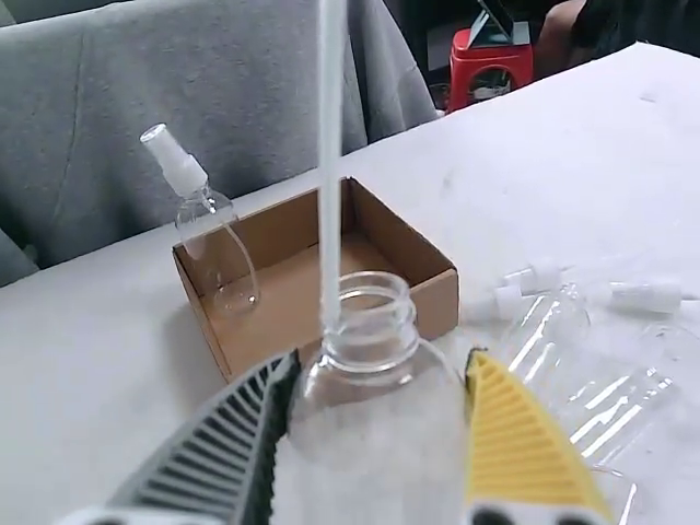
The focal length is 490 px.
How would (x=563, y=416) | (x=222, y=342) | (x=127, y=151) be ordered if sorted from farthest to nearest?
(x=127, y=151)
(x=222, y=342)
(x=563, y=416)

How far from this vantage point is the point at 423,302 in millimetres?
305

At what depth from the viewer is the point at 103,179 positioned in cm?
45.8

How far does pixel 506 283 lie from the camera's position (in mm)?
354

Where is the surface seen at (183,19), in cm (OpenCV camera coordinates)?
(-14.0, -20.4, 41.3)

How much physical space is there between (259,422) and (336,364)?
0.023 meters

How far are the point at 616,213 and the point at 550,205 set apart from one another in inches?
1.93

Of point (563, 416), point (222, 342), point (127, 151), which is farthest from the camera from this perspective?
point (127, 151)

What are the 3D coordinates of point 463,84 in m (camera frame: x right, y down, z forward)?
(0.303, -0.486, 1.342)

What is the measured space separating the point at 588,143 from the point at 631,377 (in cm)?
26.8

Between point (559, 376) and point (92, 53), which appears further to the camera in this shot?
point (92, 53)

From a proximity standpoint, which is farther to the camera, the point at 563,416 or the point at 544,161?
the point at 544,161

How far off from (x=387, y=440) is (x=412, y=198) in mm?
362

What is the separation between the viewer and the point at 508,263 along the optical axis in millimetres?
370

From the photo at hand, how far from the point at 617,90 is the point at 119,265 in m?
0.543

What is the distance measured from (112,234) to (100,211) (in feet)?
0.091

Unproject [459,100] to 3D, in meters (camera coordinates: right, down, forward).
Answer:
(0.301, -0.455, 1.375)

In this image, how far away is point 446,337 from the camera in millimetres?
330

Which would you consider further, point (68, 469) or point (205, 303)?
point (205, 303)

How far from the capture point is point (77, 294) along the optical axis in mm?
428

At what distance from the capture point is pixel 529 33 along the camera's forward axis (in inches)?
51.67

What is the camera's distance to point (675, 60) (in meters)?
0.573

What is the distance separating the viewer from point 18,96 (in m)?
0.397
